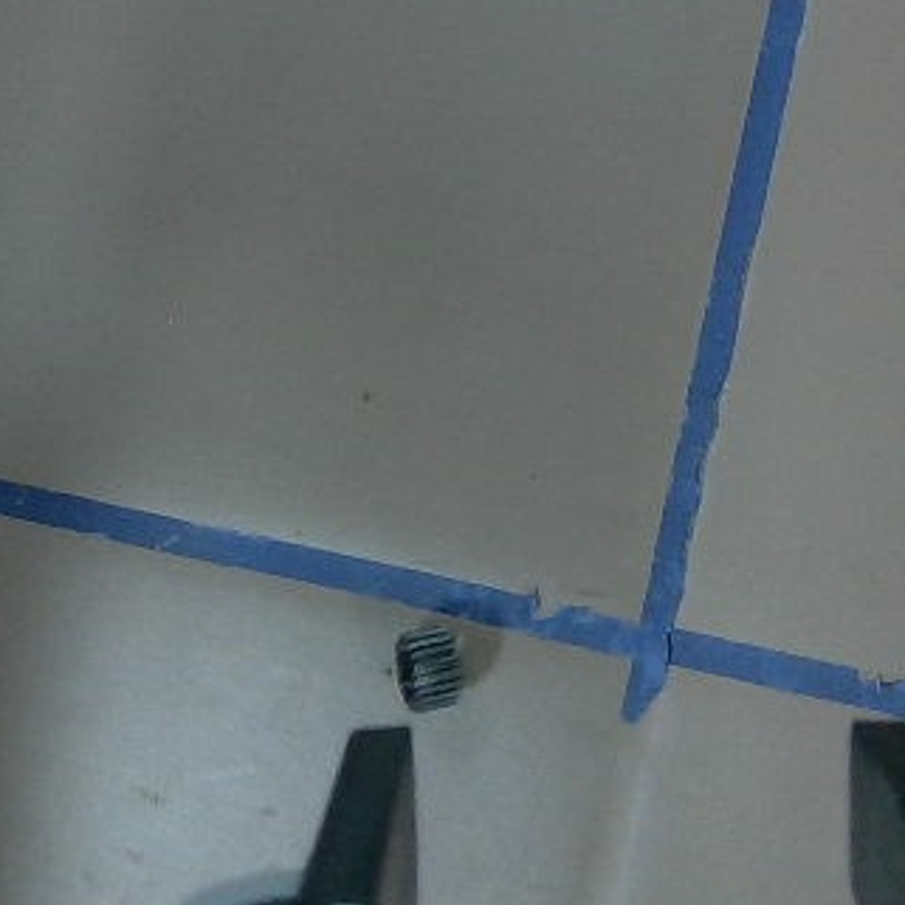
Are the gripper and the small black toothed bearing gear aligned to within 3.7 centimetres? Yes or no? No.
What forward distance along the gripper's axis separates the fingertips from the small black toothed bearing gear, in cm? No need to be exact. 20 centimetres.
